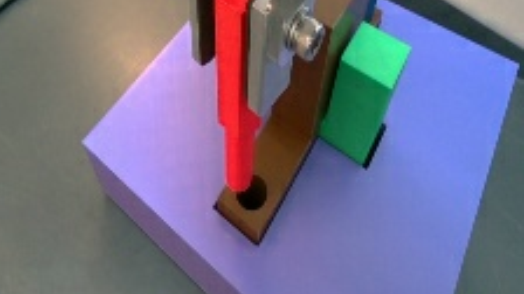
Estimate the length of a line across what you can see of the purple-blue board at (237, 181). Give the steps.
True span ≈ 24.2 cm
Endpoints: (88, 139), (466, 247)
Span in the image = sqrt((466 - 88)^2 + (247 - 139)^2) = 393 px
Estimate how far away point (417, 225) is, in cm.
21.6
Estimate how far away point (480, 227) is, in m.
0.27
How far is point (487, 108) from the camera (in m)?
0.25
